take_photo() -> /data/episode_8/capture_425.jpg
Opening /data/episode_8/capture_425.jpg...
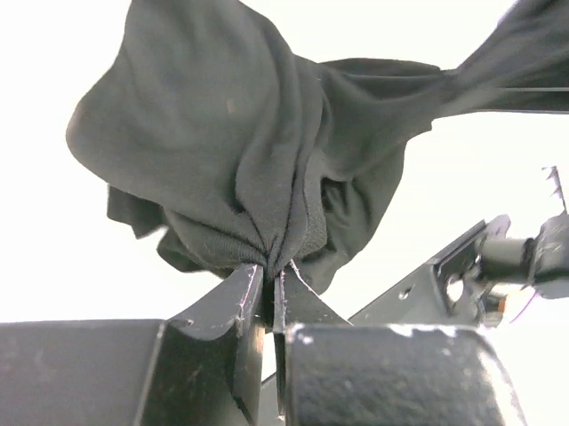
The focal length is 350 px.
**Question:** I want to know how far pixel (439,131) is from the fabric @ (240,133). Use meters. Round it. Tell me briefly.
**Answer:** Looks like 0.34 m.

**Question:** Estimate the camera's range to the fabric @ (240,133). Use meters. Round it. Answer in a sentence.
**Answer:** It's about 0.20 m away.

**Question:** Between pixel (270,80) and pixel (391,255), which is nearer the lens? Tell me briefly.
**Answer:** Should be pixel (270,80).

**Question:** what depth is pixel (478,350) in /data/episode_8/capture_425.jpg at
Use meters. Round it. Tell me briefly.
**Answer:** Roughly 0.03 m.

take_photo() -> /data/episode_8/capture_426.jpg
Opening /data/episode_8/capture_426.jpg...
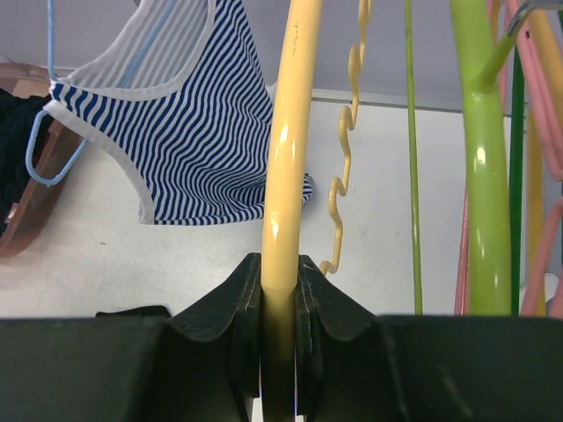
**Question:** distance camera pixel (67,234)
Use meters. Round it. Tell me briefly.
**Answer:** 0.68 m, roughly.

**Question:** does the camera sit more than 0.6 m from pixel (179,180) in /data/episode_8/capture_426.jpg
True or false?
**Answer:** False

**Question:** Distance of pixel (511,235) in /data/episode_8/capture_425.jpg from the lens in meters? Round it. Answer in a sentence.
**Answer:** That's 0.53 m.

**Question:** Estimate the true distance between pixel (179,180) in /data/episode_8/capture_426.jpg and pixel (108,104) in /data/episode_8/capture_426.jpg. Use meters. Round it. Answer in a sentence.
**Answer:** It's about 0.14 m.

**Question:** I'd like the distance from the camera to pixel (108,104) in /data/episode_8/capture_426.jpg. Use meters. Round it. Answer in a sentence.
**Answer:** It's roughly 0.31 m from the lens.

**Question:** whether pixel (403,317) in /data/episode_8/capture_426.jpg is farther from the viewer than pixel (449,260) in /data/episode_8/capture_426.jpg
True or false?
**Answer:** False

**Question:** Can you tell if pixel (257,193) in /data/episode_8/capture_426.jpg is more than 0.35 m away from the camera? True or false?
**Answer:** True

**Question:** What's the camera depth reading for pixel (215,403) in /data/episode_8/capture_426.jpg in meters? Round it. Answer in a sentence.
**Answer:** The depth is 0.06 m.

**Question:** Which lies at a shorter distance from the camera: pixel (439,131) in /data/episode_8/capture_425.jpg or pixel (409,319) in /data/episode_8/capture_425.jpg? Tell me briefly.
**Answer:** Closer: pixel (409,319) in /data/episode_8/capture_425.jpg

